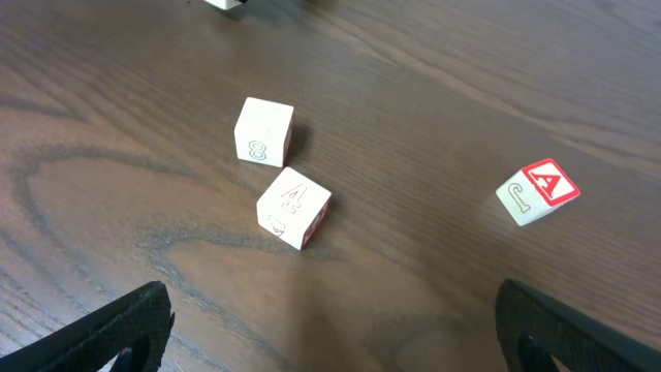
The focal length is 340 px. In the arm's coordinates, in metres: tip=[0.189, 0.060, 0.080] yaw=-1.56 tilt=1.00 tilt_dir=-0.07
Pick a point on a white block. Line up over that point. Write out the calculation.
White block: at (292, 205)
Spot straight below the gripper: (303, 346)
Offset right in the picture ≈ -0.011 m
Offset up in the picture ≈ 0.063 m
Picture right, in the arm's axes = (cos(yaw), sin(yaw)) = (cos(-1.56), sin(-1.56)) = (0.011, -1.000)
Picture up, in the arm's axes = (-sin(yaw), cos(yaw)) = (1.000, 0.011)
Move = offset right × picture right + offset up × picture up = -0.011 × (0.011, -1.000) + 0.063 × (1.000, 0.011) = (0.063, 0.012) m
New position = tip + move = (0.189, 0.060) + (0.063, 0.012) = (0.252, 0.072) m
Distance to move = √(0.063² + 0.012²) = 0.064 m
Lined up already (within 0.02 m)? 0.064 ≥ 0.02, so no
